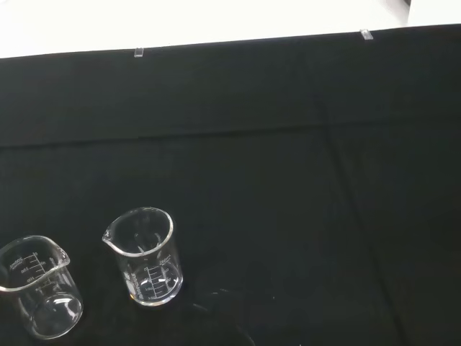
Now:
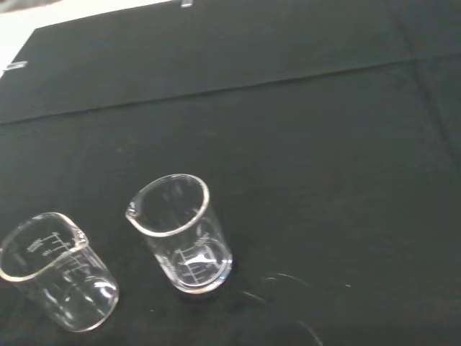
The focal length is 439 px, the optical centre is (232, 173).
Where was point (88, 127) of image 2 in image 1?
[48, 159]
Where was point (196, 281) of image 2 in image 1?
[155, 295]
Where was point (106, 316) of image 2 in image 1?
[72, 326]
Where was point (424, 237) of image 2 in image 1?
[330, 262]
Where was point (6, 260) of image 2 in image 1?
out of view
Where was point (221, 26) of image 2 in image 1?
[171, 78]
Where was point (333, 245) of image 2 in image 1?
[263, 267]
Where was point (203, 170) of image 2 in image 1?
[157, 203]
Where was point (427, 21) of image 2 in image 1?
[337, 93]
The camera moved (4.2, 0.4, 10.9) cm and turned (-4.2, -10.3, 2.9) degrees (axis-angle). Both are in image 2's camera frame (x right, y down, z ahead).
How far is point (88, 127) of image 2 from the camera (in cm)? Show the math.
Match in image 1: (48, 159)
Lens distortion: small
Corrected for the turn = (48, 159) rotated by (4.2, 10.3, -2.9) degrees = (133, 135)
Parallax in x = 133 - 88 = 45 px
Pixels from centre = 133 - 232 = -99 px
Depth = (focal length · move right - pixels from centre · move ahead) / parallax = (439 · 4.2 - (-99) · 10.9) / 45 = (1843.8 - (-1079.1)) / 45 = 2922.9 / 45 = 65.0 cm
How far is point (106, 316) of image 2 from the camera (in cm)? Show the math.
Match in image 1: (72, 326)
Lens distortion: small
Corrected for the turn = (72, 326) rotated by (4.2, 10.3, -2.9) degrees = (166, 290)
Parallax in x = 166 - 106 = 60 px
Pixels from centre = 166 - 232 = -66 px
Depth = (focal length · move right - pixels from centre · move ahead) / parallax = (439 · 4.2 - (-66) · 10.9) / 60 = (1843.8 - (-719.4)) / 60 = 2563.2 / 60 = 42.7 cm
